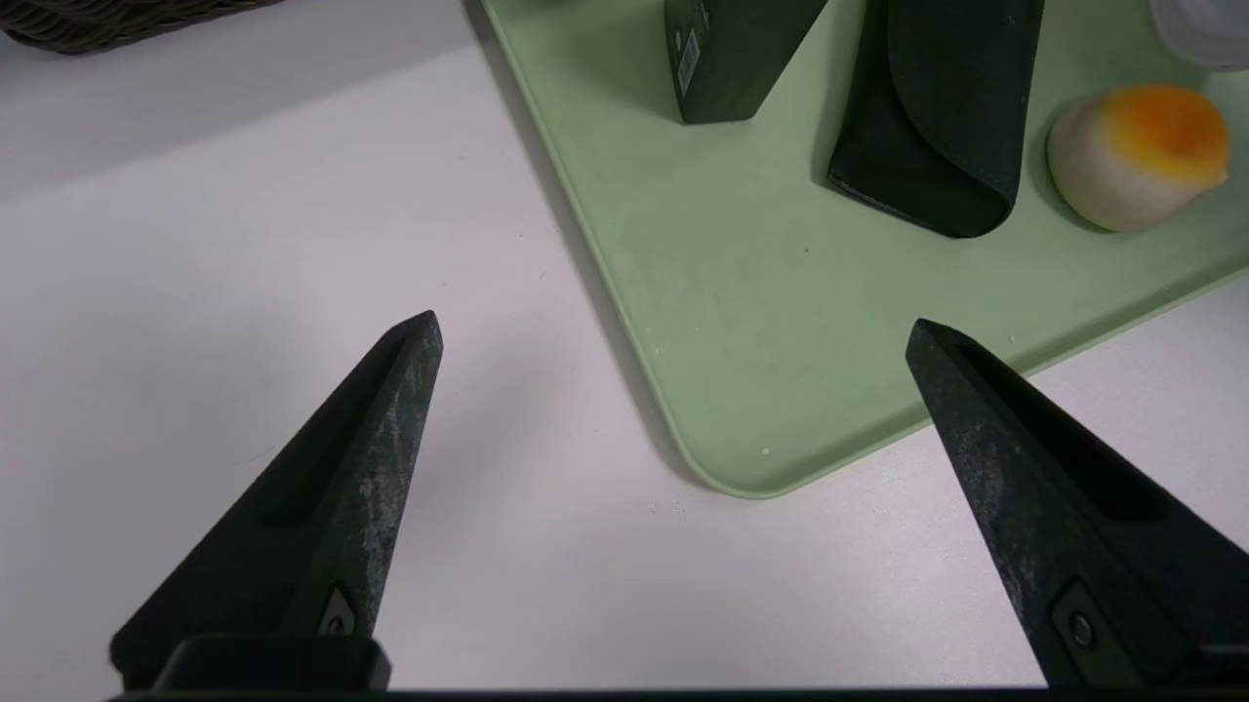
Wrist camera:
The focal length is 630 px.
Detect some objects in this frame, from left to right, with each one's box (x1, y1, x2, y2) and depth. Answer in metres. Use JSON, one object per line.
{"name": "green tray", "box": [487, 0, 1249, 498], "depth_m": 0.265}
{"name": "dark green box", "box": [665, 0, 826, 124], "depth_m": 0.223}
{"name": "orange and white bun", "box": [1047, 85, 1229, 231], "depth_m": 0.255}

